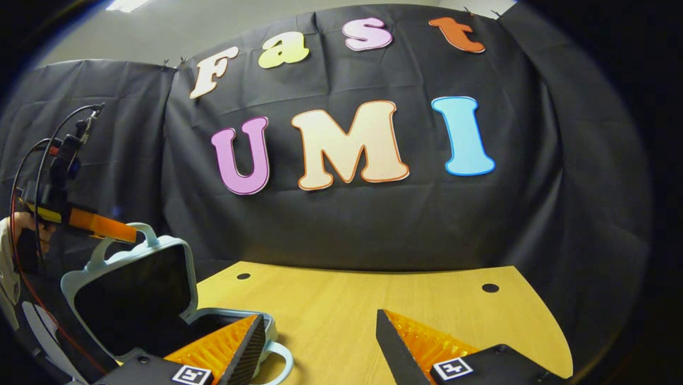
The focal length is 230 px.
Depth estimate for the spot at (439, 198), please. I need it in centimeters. 67.0cm
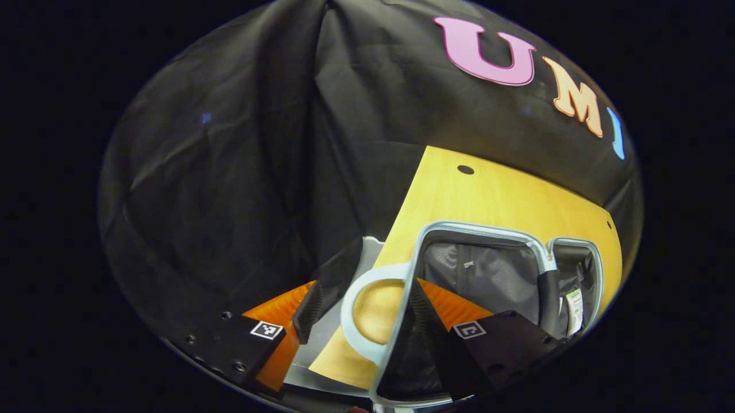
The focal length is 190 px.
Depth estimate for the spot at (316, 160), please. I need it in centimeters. 66.0cm
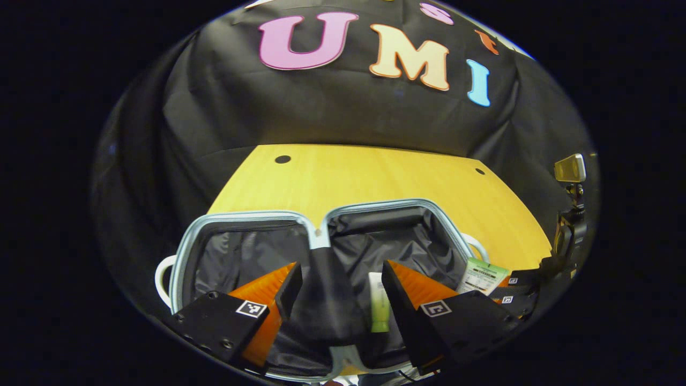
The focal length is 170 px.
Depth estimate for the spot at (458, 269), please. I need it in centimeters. 21.8cm
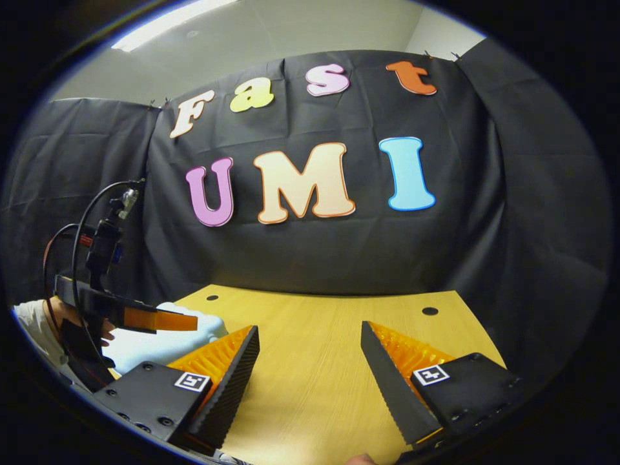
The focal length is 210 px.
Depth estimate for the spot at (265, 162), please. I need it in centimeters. 75.2cm
